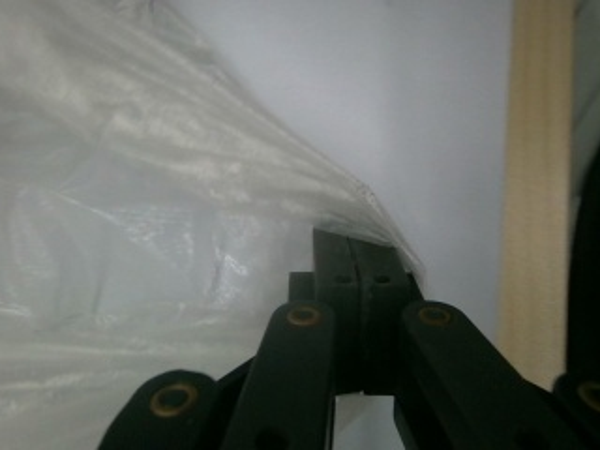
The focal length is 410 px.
Q1. How far is the spot at pixel (100, 154) from me, looking through this camera? I need it in cm. Leave out the unit.
A1. 13.6

Q2. Tell me the distance from the camera to the spot at pixel (216, 224). I need it in cm. Leave out the unit.
A2. 13.2

Q3. What is the depth value of the spot at pixel (102, 231)? I need it in cm. Leave out the unit.
A3. 13.0

